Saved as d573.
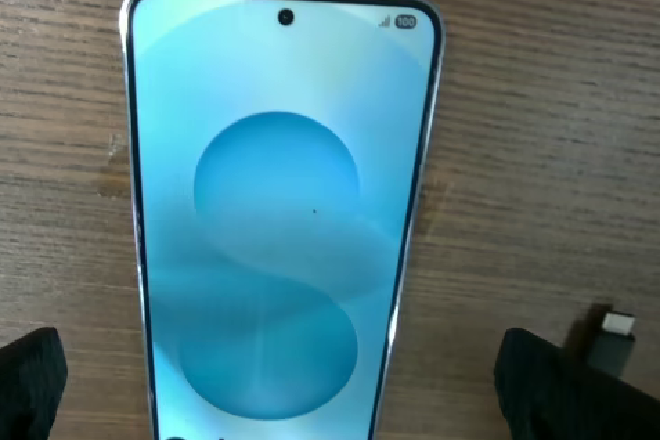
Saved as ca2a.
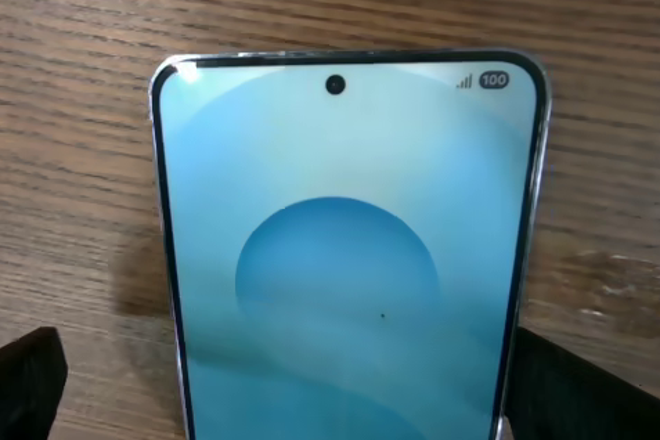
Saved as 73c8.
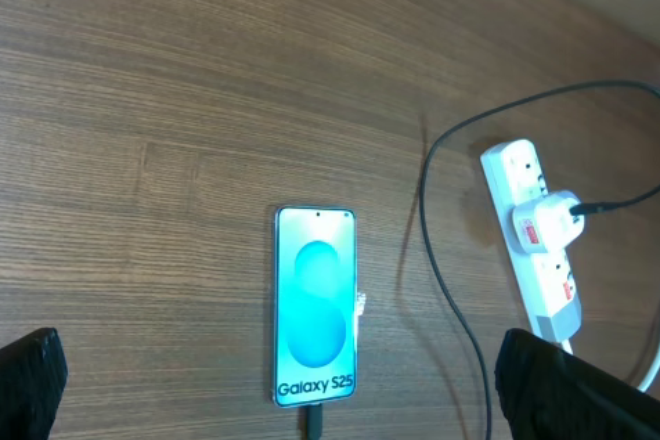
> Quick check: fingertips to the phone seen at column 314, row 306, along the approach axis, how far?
19.9 centimetres.
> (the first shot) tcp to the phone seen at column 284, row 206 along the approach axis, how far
3.1 centimetres.
